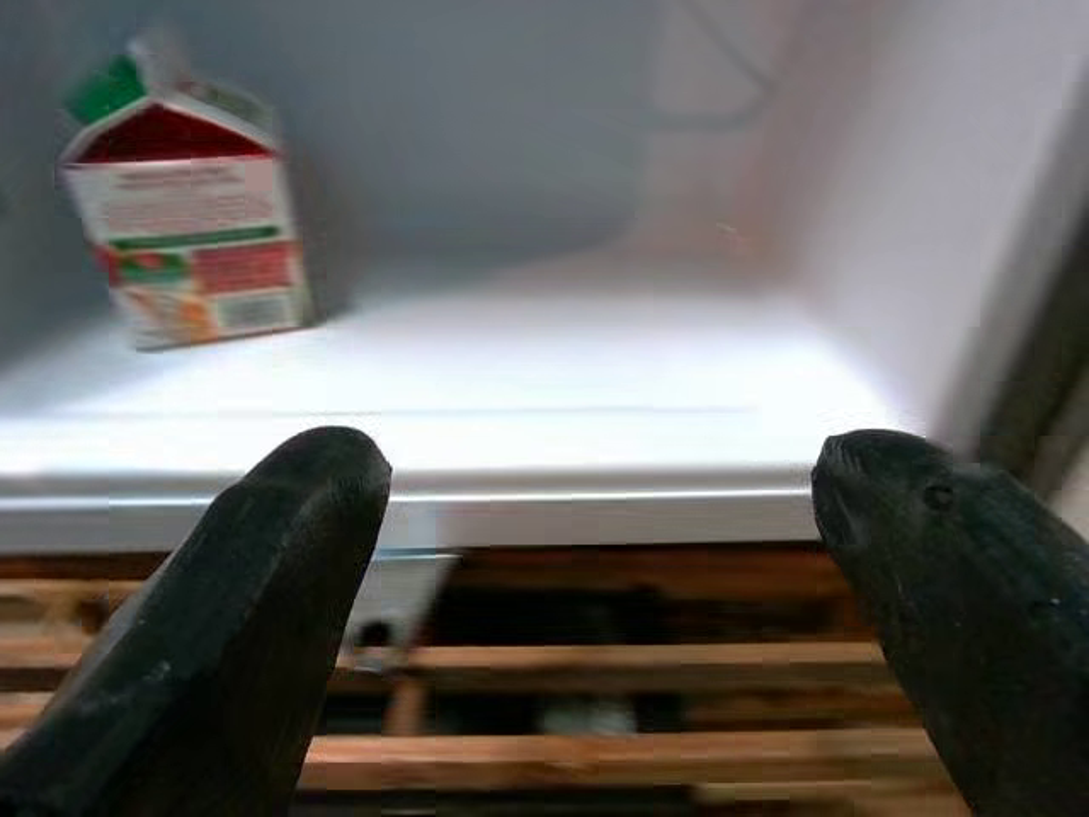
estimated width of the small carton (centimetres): 7.2
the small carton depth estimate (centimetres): 24.3
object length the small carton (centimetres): 10.5
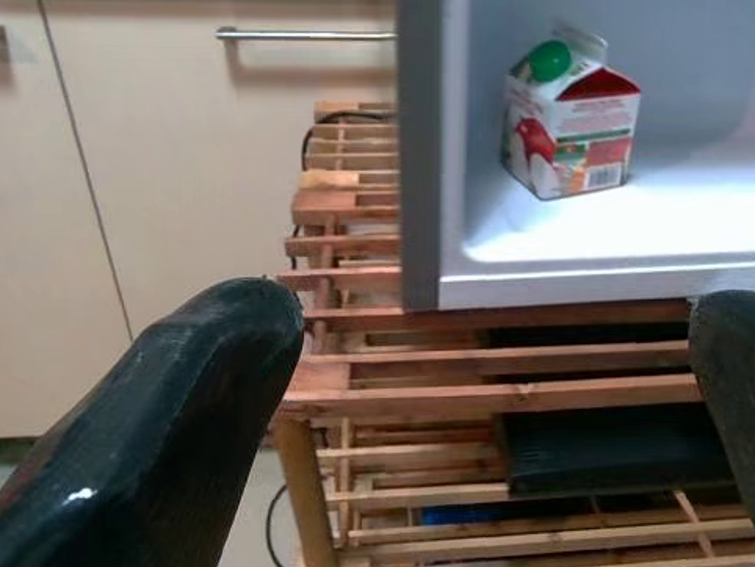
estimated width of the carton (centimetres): 8.9
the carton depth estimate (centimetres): 41.1
